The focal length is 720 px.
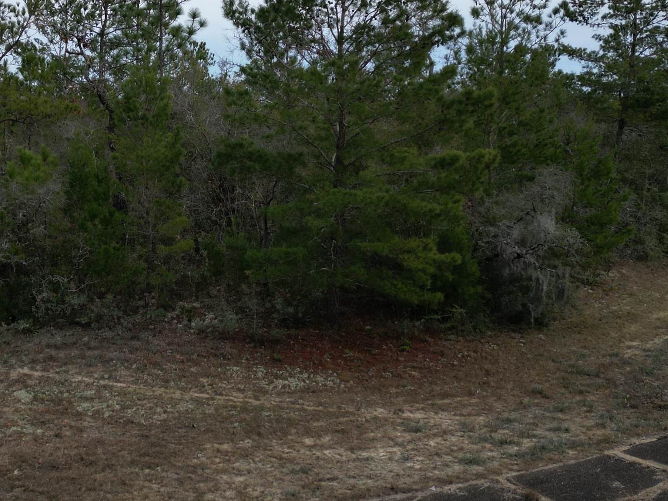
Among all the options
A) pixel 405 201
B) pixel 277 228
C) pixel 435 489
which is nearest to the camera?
pixel 435 489

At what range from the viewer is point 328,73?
1276cm

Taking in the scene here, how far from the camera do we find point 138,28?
54.6ft

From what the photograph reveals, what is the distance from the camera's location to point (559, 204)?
16.0m

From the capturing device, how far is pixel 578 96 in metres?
23.5

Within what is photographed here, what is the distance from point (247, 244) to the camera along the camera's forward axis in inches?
537

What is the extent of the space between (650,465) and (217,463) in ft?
15.6

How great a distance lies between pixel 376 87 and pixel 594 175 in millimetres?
6371

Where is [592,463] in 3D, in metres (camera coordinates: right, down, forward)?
(2.76, 2.28, 9.26)

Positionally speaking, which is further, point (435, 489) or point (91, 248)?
point (91, 248)

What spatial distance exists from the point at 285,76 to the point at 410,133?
253 cm

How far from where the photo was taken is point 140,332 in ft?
46.9

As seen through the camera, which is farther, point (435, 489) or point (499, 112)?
point (499, 112)

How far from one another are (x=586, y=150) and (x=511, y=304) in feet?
12.8

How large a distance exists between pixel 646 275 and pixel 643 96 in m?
5.38

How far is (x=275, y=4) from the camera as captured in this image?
12703 millimetres

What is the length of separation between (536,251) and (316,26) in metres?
6.48

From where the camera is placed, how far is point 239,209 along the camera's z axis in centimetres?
1677

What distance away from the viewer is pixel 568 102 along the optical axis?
22.6 m

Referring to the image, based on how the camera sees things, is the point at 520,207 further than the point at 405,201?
Yes

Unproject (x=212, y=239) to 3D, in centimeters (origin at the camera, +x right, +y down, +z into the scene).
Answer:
(-252, -24, 1491)

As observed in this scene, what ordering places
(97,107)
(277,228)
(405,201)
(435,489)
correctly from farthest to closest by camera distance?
(97,107) > (277,228) > (405,201) > (435,489)

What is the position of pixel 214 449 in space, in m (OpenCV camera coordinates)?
(-1.46, 2.35, 8.96)
